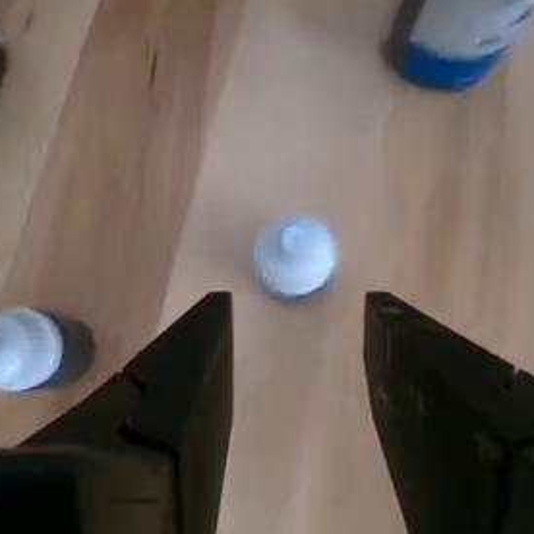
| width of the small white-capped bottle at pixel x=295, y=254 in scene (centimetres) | 1.7 |
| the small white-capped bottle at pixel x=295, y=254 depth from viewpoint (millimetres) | 126 |
